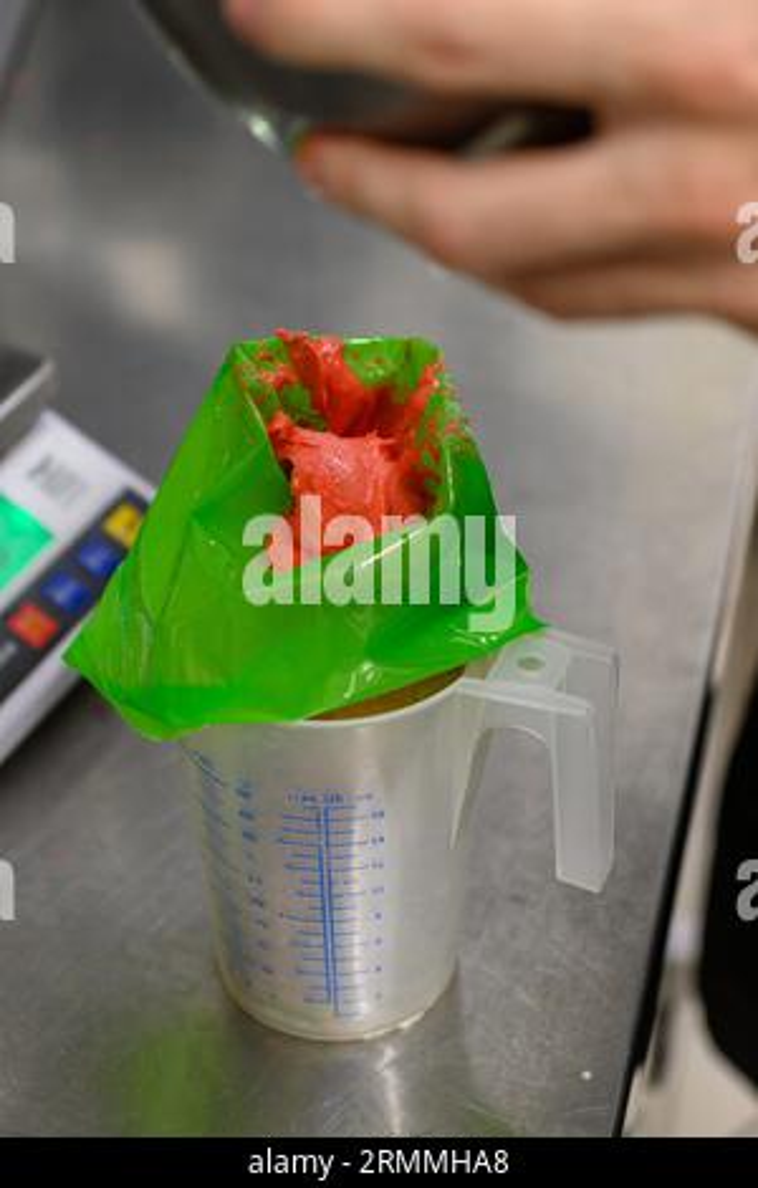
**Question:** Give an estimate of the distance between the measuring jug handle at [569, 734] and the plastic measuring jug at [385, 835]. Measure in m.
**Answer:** 0.087

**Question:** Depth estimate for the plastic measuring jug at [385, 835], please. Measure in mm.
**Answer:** 1040

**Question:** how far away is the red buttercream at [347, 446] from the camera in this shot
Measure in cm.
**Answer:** 103.0

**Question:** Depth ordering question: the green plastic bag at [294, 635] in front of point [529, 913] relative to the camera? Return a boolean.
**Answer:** true

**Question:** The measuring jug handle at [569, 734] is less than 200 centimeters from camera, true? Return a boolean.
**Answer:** true

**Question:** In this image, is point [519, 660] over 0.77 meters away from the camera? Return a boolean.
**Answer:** true

